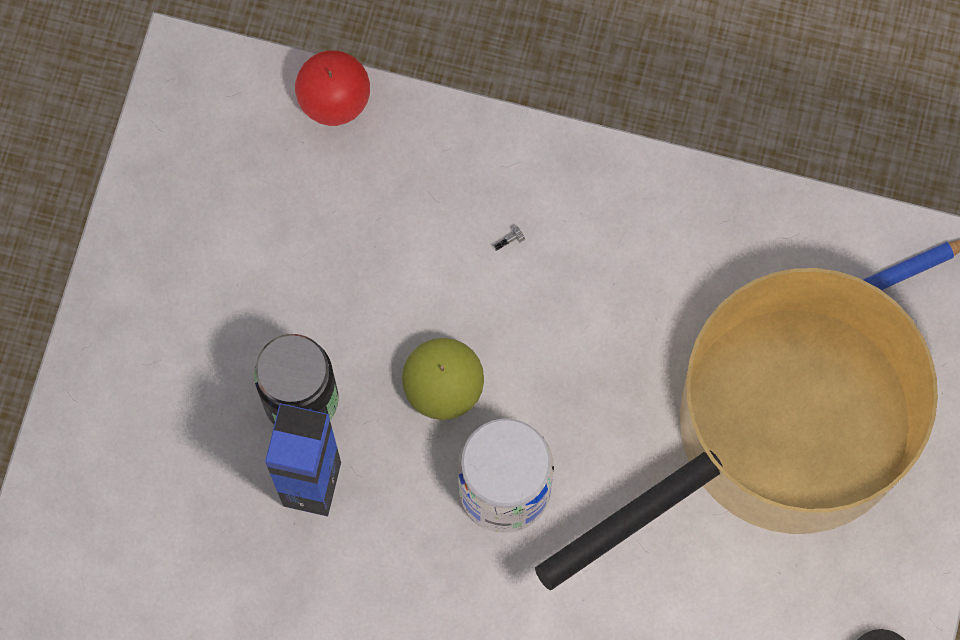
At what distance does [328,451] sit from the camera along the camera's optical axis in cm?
206.5

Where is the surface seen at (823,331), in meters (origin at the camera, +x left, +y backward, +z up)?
(-0.290, -2.211, -0.010)

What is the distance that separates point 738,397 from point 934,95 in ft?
3.369

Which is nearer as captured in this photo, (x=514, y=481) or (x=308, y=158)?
(x=514, y=481)

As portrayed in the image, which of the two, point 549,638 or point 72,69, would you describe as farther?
point 72,69

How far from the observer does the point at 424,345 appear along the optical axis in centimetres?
216.1

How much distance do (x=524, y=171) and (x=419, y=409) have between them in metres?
0.238

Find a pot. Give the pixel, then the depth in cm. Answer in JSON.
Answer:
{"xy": [789, 411], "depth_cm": 219.3}

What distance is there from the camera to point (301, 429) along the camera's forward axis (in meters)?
2.001

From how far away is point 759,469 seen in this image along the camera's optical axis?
2181 millimetres

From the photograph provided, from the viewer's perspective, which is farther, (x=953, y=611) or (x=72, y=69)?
(x=72, y=69)

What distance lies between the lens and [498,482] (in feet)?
6.784

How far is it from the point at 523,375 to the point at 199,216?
0.310 meters

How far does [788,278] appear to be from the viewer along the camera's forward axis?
212.3cm

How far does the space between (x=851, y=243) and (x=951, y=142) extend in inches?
35.77

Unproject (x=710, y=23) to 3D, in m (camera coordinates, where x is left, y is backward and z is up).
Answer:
(-0.276, -3.136, 0.355)

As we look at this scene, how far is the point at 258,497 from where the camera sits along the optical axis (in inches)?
85.82

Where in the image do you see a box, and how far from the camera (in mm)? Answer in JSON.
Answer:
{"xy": [303, 459], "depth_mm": 1995}

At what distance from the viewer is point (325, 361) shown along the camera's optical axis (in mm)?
2094
